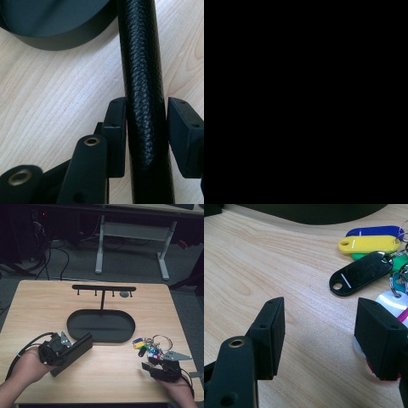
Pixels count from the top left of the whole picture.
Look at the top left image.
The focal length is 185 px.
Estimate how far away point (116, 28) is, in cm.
19.5
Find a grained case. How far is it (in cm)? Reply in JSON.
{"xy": [142, 51], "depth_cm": 9.8}
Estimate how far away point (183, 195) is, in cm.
16.6
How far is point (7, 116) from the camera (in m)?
0.194
